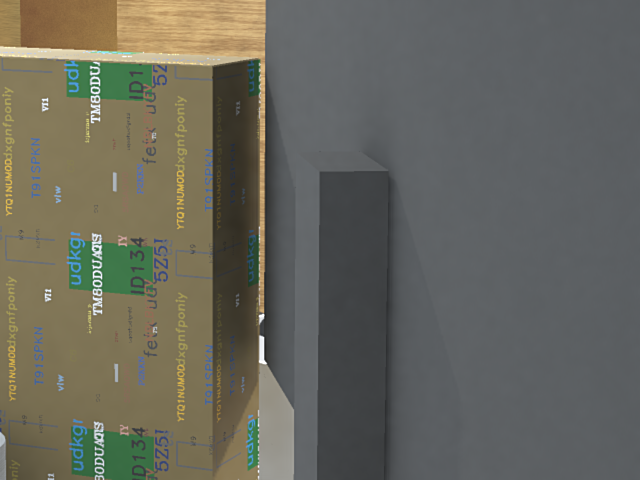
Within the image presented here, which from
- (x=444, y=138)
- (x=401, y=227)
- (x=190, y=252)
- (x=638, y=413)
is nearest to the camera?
(x=638, y=413)

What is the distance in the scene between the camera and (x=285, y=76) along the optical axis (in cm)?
94.9

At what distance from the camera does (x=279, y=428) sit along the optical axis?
1.109 m

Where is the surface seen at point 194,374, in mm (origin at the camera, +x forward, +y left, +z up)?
(1003, 64, -69)

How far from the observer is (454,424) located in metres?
0.612

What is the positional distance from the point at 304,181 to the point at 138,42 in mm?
3954

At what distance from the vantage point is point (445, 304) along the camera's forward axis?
621mm

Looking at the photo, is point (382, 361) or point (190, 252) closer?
point (382, 361)

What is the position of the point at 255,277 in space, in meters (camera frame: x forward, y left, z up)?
(1.040, 0.034, -0.020)

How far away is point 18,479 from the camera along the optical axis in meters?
1.055

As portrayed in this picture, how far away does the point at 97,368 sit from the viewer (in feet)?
3.362

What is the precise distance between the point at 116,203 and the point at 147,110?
0.052m

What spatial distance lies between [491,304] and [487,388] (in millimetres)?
26

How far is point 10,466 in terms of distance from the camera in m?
1.055

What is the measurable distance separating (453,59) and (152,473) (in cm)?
47.2

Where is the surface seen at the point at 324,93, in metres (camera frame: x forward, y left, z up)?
(0.839, -0.002, 0.063)

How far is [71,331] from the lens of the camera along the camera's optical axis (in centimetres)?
102.7

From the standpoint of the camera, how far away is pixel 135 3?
462.1cm

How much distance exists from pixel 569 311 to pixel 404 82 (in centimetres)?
20.5

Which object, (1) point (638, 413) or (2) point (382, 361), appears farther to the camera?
(2) point (382, 361)

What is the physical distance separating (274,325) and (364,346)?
11.73 inches

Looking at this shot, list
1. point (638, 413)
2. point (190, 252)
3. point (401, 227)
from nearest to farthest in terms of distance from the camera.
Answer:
point (638, 413), point (401, 227), point (190, 252)
